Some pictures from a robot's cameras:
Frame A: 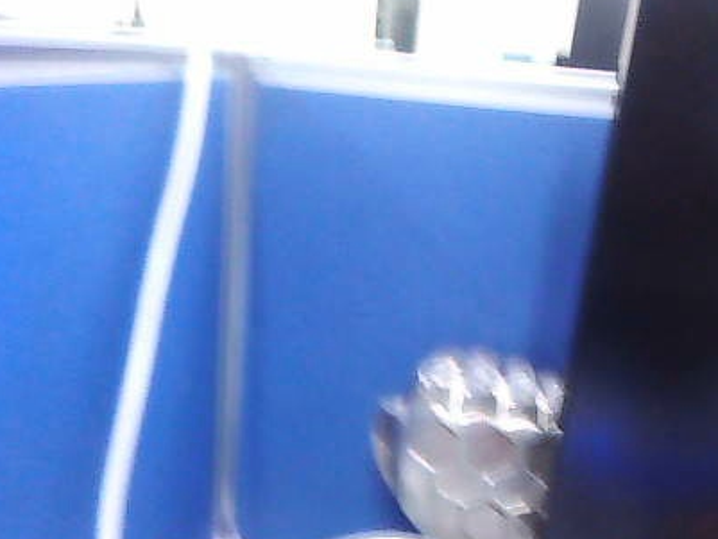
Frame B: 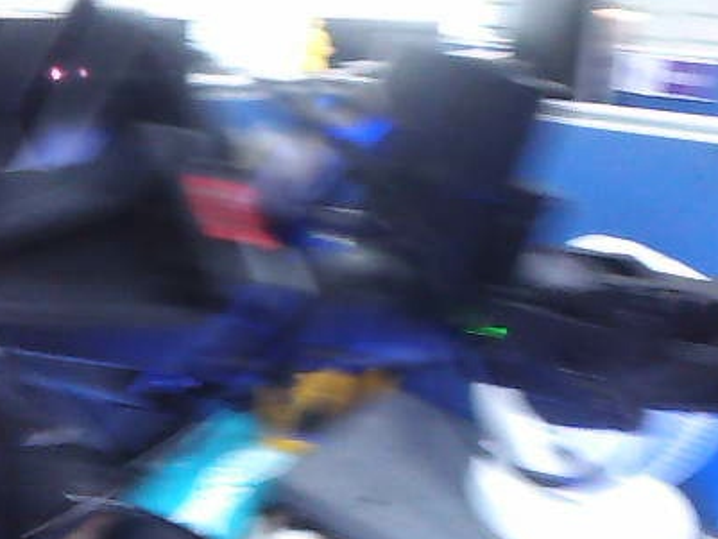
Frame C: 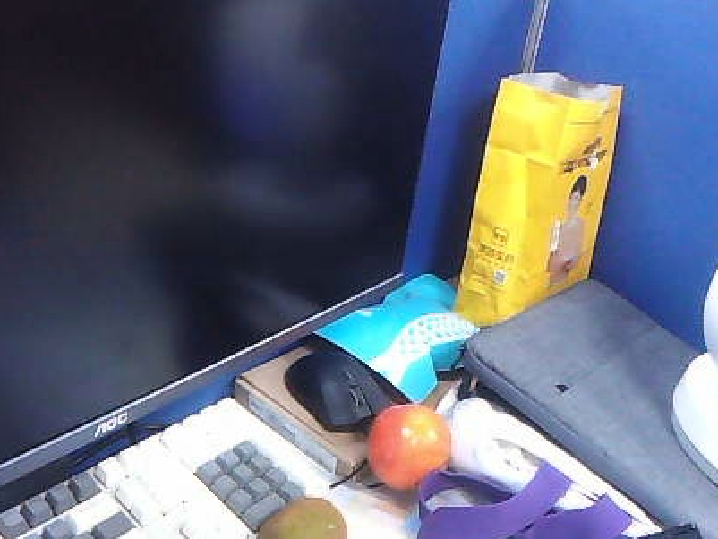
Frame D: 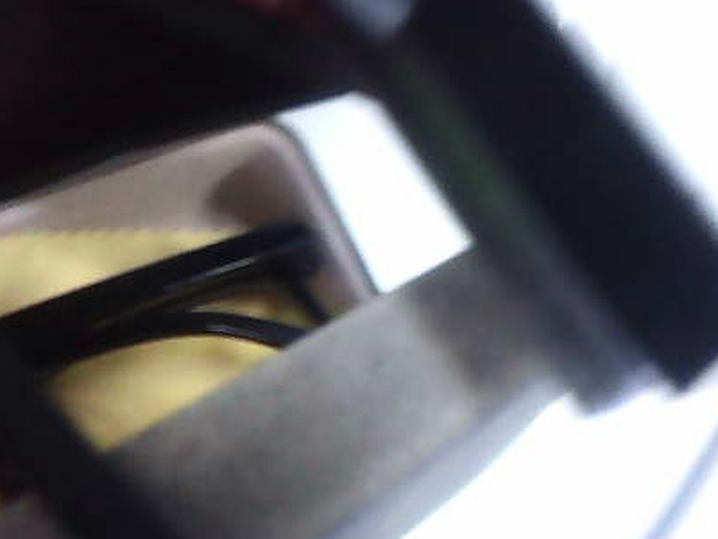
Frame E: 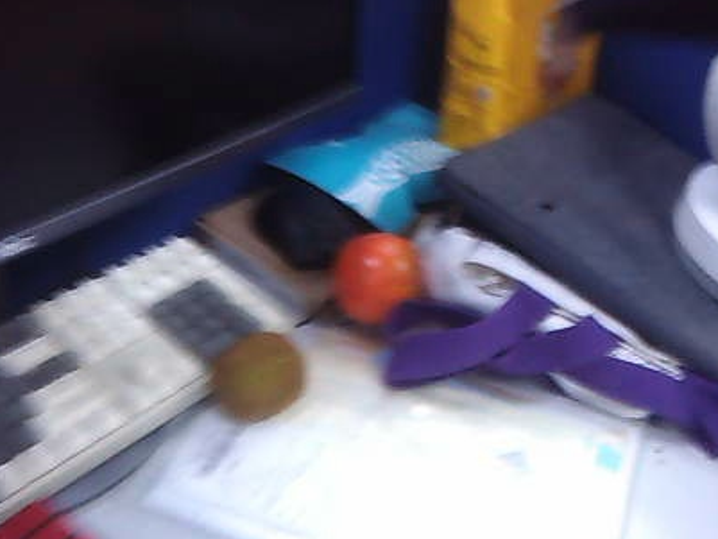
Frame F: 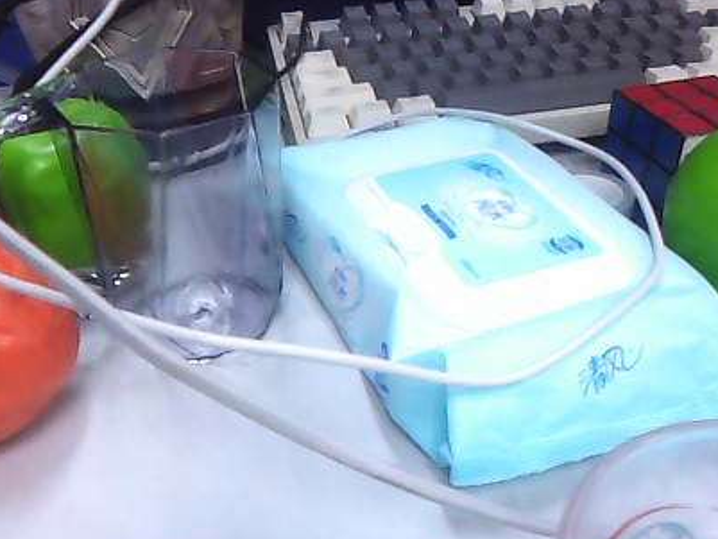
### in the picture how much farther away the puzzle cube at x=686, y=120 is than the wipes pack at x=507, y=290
The puzzle cube at x=686, y=120 is 76 millimeters farther back.

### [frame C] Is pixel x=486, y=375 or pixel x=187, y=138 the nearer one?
The closer one is pixel x=187, y=138.

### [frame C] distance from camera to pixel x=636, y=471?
Around 697 millimeters.

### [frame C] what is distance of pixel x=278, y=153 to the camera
Around 535 millimeters.

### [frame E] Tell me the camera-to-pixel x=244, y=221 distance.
Approximately 775 millimeters.

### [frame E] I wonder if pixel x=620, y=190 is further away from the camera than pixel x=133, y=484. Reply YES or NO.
YES

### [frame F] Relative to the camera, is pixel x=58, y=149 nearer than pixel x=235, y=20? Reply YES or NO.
YES

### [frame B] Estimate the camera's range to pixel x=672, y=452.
The depth is 747 millimeters.

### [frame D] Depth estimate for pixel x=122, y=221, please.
Pixel x=122, y=221 sits about 155 millimeters away.

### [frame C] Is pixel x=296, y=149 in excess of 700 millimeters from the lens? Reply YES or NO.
NO

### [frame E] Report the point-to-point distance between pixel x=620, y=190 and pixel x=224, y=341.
Looks like 387 millimeters.

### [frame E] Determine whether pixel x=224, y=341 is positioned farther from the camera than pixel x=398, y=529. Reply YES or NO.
YES

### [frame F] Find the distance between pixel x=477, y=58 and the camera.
The camera is 469 millimeters from pixel x=477, y=58.

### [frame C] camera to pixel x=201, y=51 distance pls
451 millimeters or so.

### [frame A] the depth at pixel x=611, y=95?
About 520 millimeters.

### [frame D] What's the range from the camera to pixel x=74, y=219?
Somewhere near 150 millimeters.

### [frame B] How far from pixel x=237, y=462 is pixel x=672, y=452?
About 445 millimeters, straight-line.

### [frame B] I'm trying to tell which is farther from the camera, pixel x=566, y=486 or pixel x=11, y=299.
Pixel x=566, y=486 is the farther one.

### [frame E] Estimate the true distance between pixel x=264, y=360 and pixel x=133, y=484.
About 121 millimeters.

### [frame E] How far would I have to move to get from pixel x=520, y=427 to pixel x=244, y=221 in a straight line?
~332 millimeters

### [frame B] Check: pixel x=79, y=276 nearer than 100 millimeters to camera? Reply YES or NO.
NO

